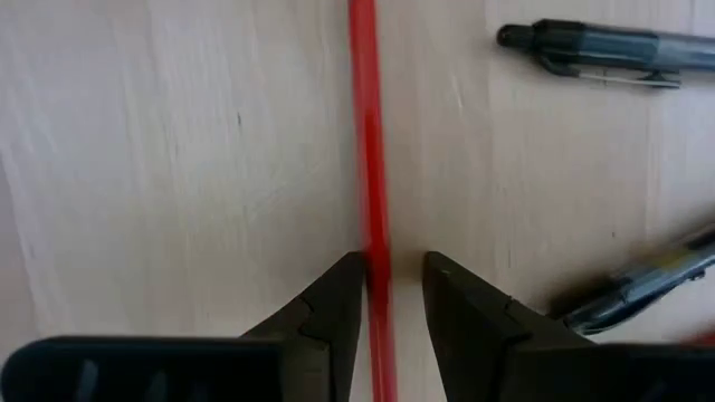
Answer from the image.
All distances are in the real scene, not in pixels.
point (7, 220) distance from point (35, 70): 1.7 in
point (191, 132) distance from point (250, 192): 0.9 in
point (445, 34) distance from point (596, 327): 3.7 in
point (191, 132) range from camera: 4.0 in
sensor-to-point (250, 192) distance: 4.1 in
